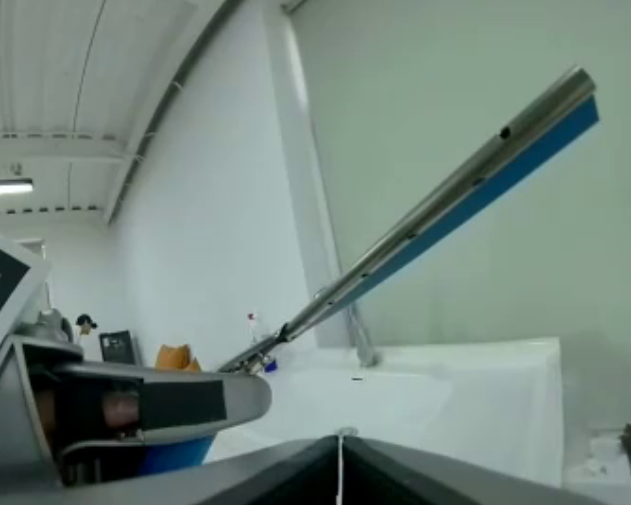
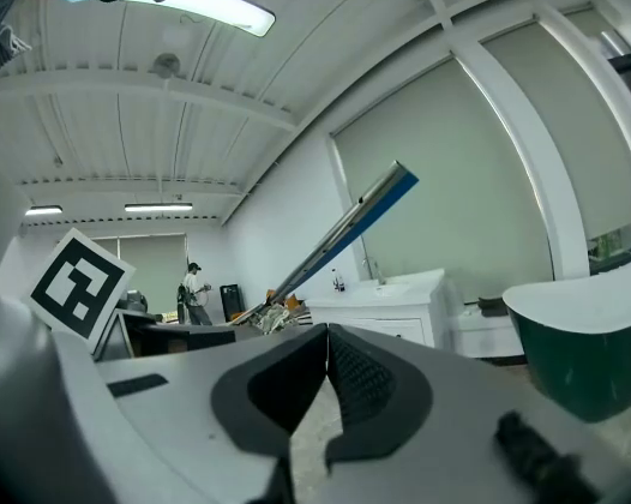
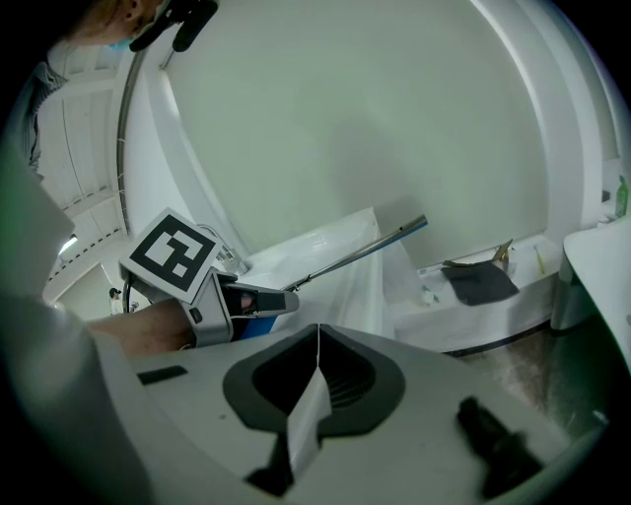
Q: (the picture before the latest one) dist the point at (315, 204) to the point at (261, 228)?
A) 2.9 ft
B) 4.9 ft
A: B)
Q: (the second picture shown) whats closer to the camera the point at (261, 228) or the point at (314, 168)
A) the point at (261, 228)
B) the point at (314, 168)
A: B)
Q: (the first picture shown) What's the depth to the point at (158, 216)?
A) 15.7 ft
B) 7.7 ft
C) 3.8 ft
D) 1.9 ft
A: B)
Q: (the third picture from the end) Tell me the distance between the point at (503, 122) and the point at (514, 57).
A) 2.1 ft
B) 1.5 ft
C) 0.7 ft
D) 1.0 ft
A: C)
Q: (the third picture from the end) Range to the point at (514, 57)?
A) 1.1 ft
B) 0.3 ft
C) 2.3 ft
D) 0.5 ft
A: C)
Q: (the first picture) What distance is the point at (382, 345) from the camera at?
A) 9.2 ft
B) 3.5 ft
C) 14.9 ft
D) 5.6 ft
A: B)
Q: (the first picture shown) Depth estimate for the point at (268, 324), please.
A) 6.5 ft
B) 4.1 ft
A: B)
